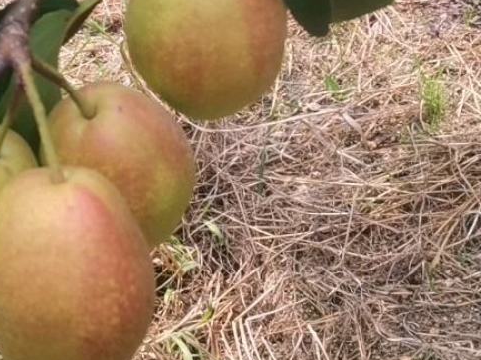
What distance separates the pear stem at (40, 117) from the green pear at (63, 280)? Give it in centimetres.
5.3 cm.
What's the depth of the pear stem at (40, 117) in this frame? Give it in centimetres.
63.0 cm.
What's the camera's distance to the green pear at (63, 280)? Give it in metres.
0.626 m.
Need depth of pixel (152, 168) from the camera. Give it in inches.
26.8 in.
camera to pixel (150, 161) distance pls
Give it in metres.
0.679 m.
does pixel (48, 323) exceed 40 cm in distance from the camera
Yes.
